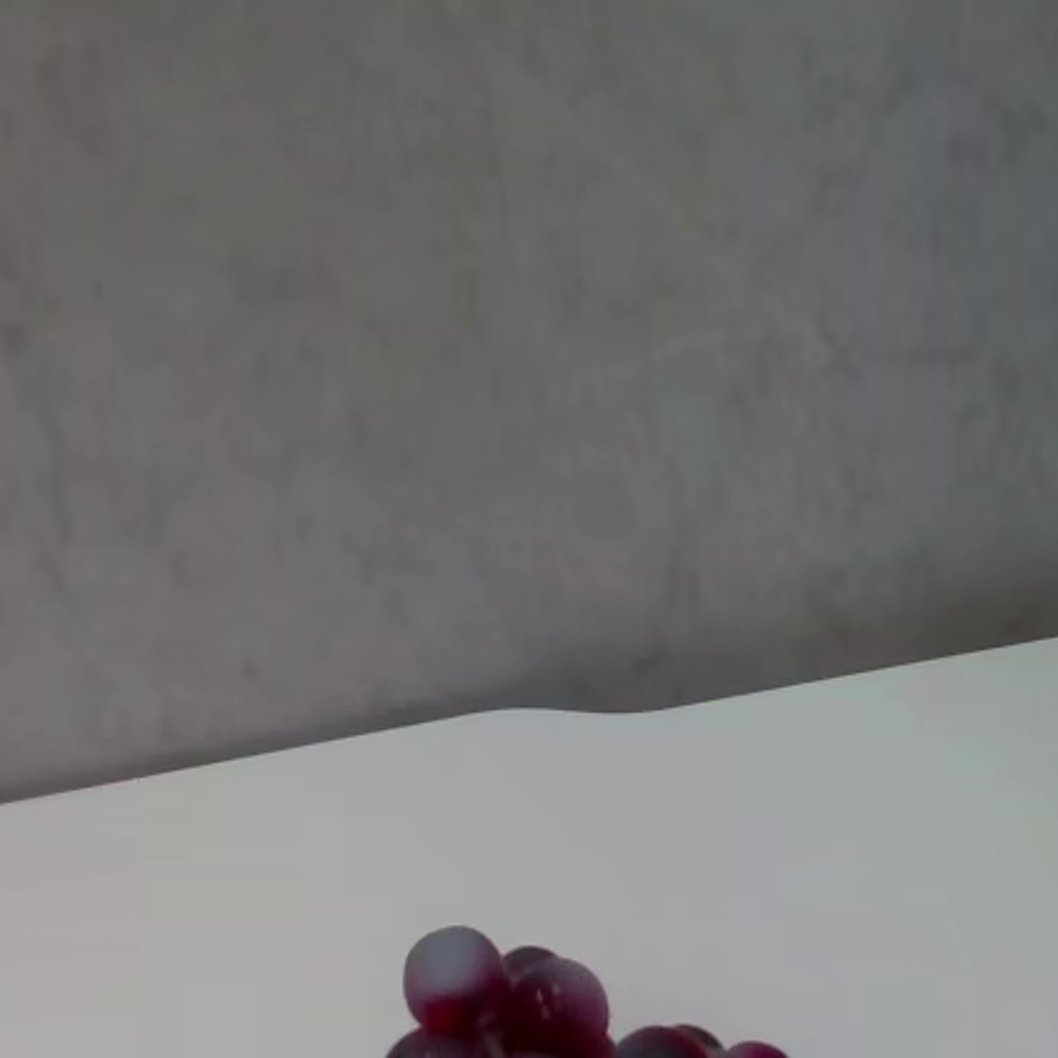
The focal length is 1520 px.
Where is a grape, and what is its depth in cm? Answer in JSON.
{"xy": [453, 981], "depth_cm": 25.0}
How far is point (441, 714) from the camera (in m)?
0.52
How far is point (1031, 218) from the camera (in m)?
0.50
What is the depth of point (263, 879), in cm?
42.5
